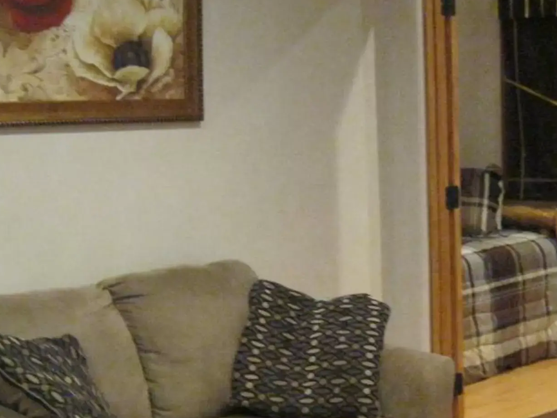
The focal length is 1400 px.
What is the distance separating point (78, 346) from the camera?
3909mm

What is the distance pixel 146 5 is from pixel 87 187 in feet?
1.99

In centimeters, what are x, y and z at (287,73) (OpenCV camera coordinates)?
(4, -48, 500)

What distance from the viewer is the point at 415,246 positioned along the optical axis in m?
5.36

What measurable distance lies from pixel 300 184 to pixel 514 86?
119 inches

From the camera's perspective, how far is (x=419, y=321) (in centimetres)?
539

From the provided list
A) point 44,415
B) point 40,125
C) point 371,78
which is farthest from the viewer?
point 371,78

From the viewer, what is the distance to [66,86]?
14.1 ft

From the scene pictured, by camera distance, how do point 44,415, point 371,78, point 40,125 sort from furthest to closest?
point 371,78, point 40,125, point 44,415

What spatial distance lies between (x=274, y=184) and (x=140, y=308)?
0.90 meters

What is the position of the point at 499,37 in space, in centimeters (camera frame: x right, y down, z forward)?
(123, -95, 778)

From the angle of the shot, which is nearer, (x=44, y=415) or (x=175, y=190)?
(x=44, y=415)

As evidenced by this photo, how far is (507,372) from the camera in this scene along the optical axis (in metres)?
6.92

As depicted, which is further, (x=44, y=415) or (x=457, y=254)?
(x=457, y=254)

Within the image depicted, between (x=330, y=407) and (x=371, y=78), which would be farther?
(x=371, y=78)

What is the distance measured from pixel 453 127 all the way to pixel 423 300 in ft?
2.20

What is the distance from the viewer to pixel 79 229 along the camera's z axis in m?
4.38

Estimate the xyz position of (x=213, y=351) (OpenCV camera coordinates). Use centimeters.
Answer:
(-20, 44, 431)

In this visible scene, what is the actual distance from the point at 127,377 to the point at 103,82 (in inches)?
36.7

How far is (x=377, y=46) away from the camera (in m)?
5.38

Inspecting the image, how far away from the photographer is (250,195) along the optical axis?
4876 millimetres

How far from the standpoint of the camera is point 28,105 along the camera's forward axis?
4215 mm

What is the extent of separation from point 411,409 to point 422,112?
1521 millimetres
